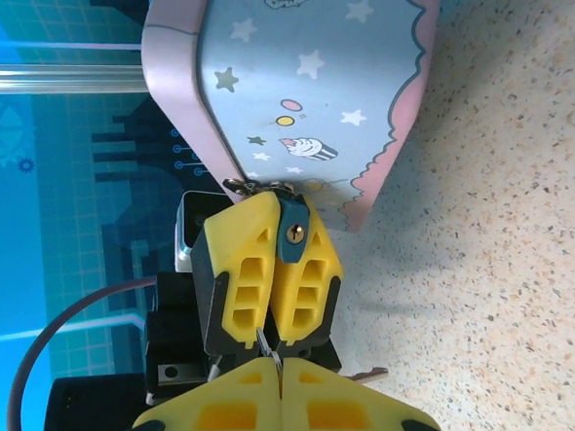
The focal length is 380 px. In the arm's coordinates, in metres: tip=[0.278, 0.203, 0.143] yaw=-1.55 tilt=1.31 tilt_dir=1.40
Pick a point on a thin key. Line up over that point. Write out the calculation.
Thin key: at (265, 342)
Going straight down, the gripper lands: right of the image
Gap right in the image ≈ -0.073 m
Gap up in the image ≈ -0.034 m
Image right, in the arm's axes = (cos(yaw), sin(yaw)) = (cos(-1.55), sin(-1.55)) = (0.021, -1.000)
Image up, in the arm's axes = (-sin(yaw), cos(yaw)) = (1.000, 0.021)
Move = gap right × image right + gap up × image up = -0.073 × (0.021, -1.000) + (-0.034) × (1.000, 0.021) = (-0.036, 0.072) m
New position = tip + move = (0.278, 0.203) + (-0.036, 0.072) = (0.242, 0.275) m
Length of the move = √((-0.036)² + 0.072²) = 0.080 m
Lined up already (within 0.02 m)? 0.080 ≥ 0.02, so no
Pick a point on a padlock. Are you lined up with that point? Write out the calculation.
Padlock: at (294, 233)
Going straight down, the gripper lands: right of the image
Gap right in the image ≈ -0.066 m
Gap up in the image ≈ 0.017 m
Image right, in the arm's axes = (cos(yaw), sin(yaw)) = (cos(-1.55), sin(-1.55)) = (0.021, -1.000)
Image up, in the arm's axes = (-sin(yaw), cos(yaw)) = (1.000, 0.021)
Move = gap right × image right + gap up × image up = -0.066 × (0.021, -1.000) + 0.017 × (1.000, 0.021) = (0.016, 0.066) m
New position = tip + move = (0.278, 0.203) + (0.016, 0.066) = (0.294, 0.269) m
Length of the move = √(0.016² + 0.066²) = 0.068 m
Lined up (within 0.02 m)? 0.068 ≥ 0.02, so no
